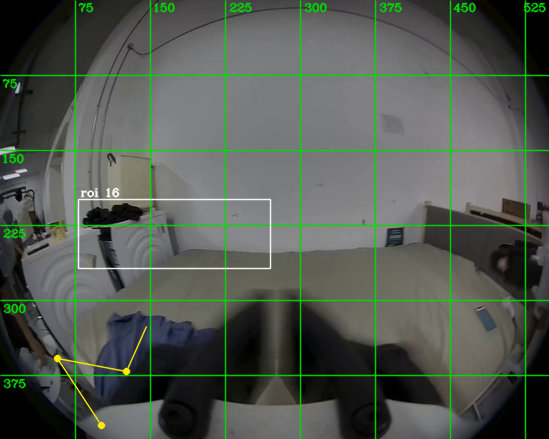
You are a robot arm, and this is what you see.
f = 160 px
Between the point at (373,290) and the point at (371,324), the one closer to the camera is the point at (371,324).
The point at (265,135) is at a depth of 1098 mm.
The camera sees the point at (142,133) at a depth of 1214 mm.
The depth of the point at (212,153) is 1171 mm.
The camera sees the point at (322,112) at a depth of 1005 mm.
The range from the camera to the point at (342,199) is 1118 mm.
